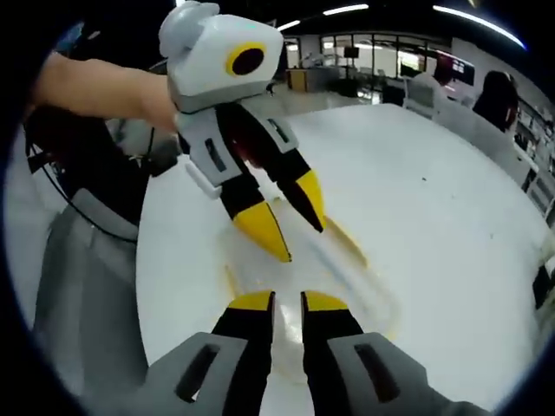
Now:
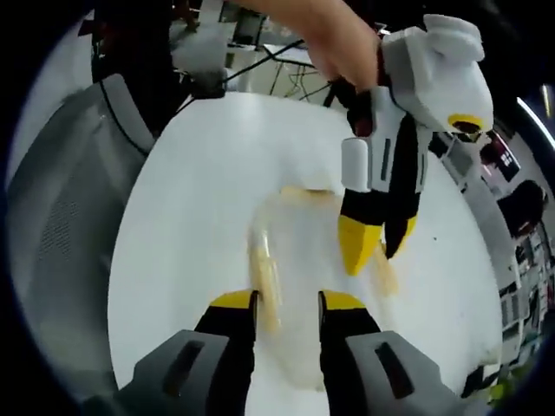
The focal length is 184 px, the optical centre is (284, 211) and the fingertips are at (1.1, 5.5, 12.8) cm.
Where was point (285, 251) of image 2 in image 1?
[254, 266]
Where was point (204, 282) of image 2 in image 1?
[201, 313]
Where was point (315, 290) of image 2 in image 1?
[297, 291]
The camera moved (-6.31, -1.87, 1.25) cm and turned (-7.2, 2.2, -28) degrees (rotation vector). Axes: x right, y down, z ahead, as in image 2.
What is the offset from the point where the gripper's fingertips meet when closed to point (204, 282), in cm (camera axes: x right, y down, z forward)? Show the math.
Same point in image 1: (201, 313)
Lens distortion: too large to triangulate
Depth by eye ≈ 17.2 cm
Right of the camera ≈ -8.5 cm
Down from the camera ≈ 7.5 cm
Offset = (right, down, depth) - fingertips = (-8.5, 7.5, 17.2) - (1.1, 5.5, 12.8) = (-9.6, 2.0, 4.4) cm
Between the fingers? no
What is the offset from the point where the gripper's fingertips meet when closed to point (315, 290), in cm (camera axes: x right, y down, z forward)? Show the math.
Same point in image 1: (297, 291)
Lens distortion: small
Corrected for the turn = (297, 291) rotated by (7.2, -2.2, 28) degrees = (258, 261)
Parallax in x = 258 - 315 = -57 px
Pixels from centre = 258 - 284 = -26 px
Depth = (focal length · move right - pixels from centre · move ahead) / parallax = (184 · (-6.31) - (-26) · 1.25) / (-57) = (-1161.04 - (-32.5)) / (-57) = -1128.54 / (-57) = 19.8 cm
Right of the camera ≈ 3.6 cm
Down from the camera ≈ 9.3 cm
Offset = (right, down, depth) - fingertips = (3.6, 9.3, 19.8) - (1.1, 5.5, 12.8) = (2.5, 3.8, 7.0) cm
Between the fingers? no
